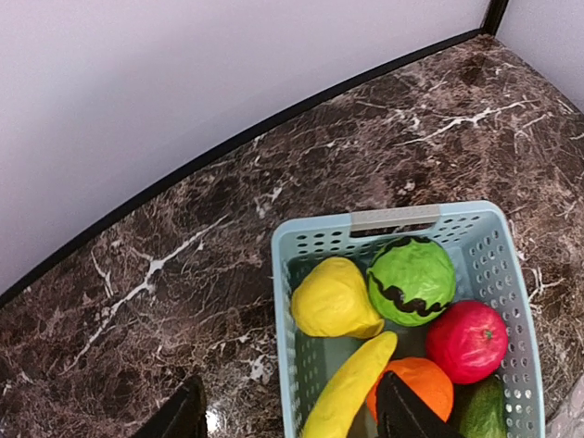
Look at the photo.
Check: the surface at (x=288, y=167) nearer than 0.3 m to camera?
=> no
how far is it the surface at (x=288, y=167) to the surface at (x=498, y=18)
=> 0.619 m
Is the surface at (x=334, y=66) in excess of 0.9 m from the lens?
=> no
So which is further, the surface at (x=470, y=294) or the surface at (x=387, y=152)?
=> the surface at (x=387, y=152)
